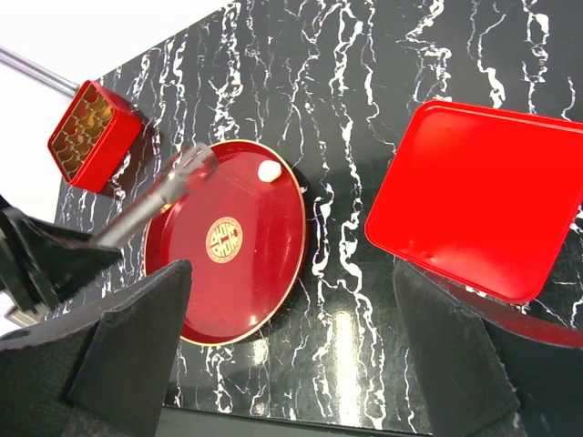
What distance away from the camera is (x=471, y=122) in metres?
0.40

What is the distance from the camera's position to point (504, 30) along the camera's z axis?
40.5 centimetres

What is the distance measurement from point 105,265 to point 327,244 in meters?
0.25

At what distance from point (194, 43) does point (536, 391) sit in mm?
779

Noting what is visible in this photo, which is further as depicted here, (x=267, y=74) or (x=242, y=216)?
(x=267, y=74)

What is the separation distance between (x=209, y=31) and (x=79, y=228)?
486 mm

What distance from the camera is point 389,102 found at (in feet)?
1.50

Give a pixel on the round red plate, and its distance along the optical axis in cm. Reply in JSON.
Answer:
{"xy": [260, 273], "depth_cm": 49.0}

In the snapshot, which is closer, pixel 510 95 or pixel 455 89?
pixel 510 95

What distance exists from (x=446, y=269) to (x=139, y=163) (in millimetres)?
587

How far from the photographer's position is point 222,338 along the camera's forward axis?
1.620 ft

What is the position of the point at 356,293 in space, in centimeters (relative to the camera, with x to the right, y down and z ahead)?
(7.3, 8.4, 42.2)

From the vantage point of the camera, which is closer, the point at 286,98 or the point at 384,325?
the point at 384,325

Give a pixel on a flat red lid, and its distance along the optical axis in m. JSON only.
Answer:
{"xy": [474, 209], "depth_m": 0.376}

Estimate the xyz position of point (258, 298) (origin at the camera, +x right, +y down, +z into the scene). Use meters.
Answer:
(-0.050, 0.102, 0.482)

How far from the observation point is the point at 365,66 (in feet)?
1.60

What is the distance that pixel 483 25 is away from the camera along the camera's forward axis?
16.47 inches

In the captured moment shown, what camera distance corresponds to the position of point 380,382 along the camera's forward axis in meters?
0.39

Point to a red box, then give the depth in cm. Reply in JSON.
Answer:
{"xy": [91, 132], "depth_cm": 76.0}

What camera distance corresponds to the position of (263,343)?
18.44 inches
